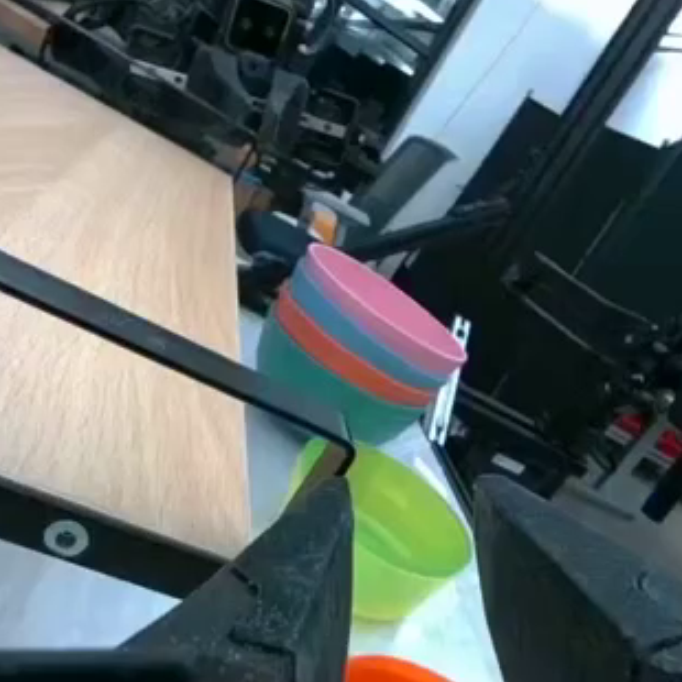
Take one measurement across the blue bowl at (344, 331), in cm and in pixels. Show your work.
Physical size ≈ 13.4 cm
Edge pixels: (291, 282), (433, 389)
Size in pixels = √((433 − 291)² + (389 − 282)²) = 178 px
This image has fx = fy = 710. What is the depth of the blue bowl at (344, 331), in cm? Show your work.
Depth = focal length × physical size / size in pixels = 710 × 13.4 / 178 = 53.4 cm
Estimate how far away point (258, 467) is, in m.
0.51
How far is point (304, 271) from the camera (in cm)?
53.1
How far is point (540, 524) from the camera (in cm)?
8.6
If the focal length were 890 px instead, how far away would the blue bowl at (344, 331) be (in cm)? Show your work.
Depth = focal length × physical size / size in pixels = 890 × 13.4 / 178 = 67.0 cm
